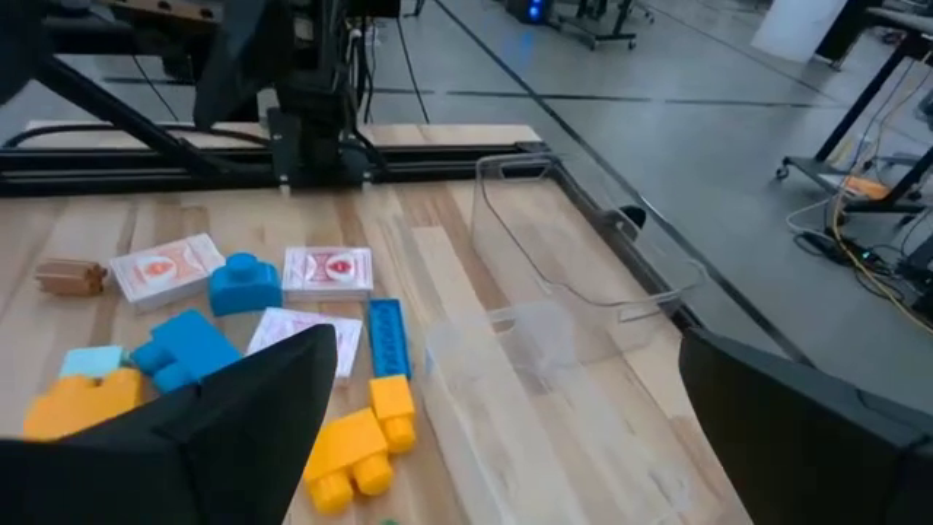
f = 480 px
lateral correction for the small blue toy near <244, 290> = left 22.2 cm
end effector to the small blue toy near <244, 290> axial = 31.7 cm
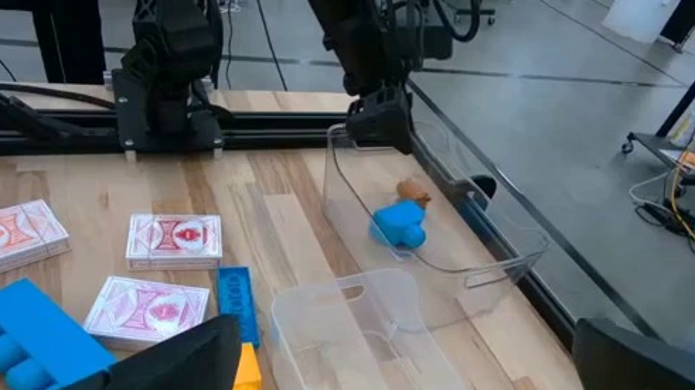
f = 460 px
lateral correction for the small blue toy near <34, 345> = left 26.4 cm
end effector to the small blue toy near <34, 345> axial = 20.7 cm
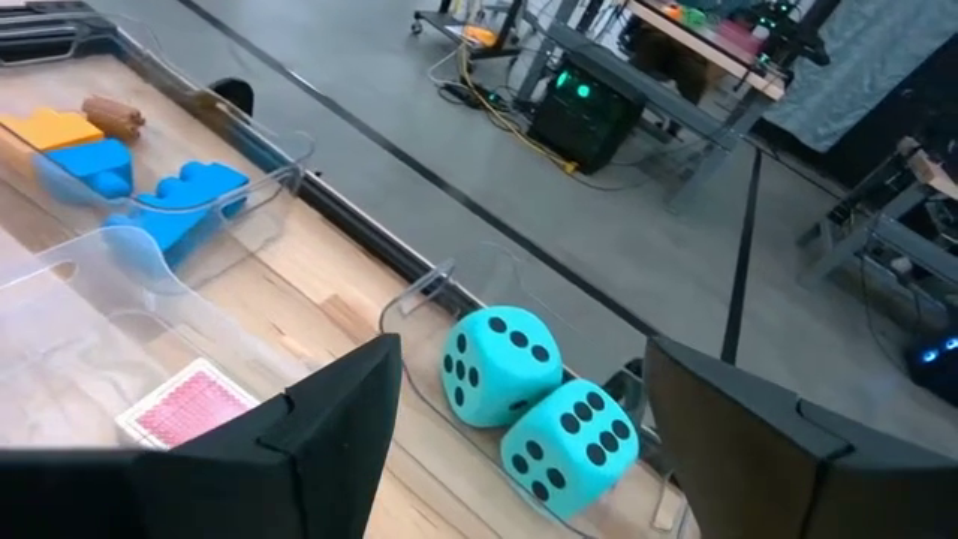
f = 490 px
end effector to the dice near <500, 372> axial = 23.8 cm
